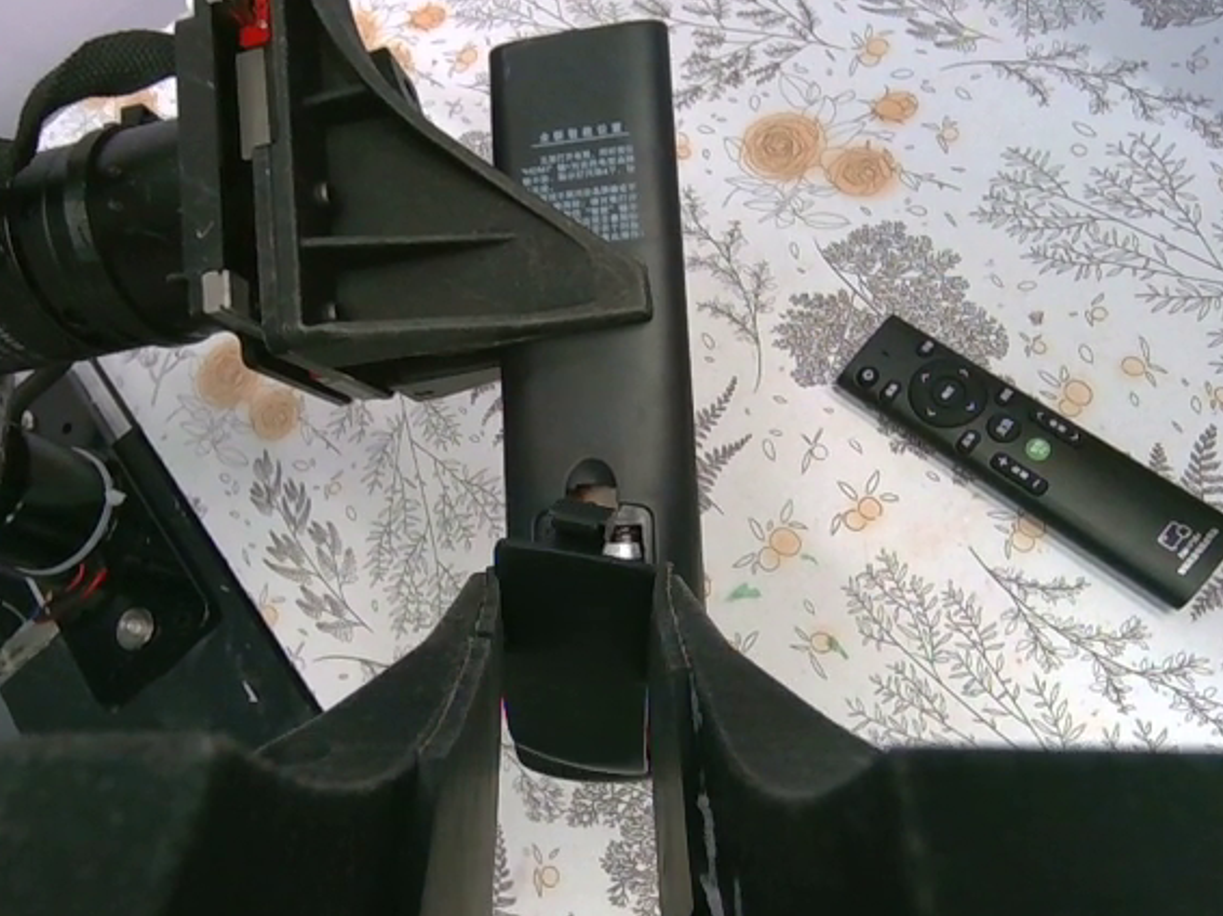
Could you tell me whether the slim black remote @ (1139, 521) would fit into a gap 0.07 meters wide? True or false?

true

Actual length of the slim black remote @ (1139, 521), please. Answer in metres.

0.148

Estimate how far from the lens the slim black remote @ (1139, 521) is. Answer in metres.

0.306

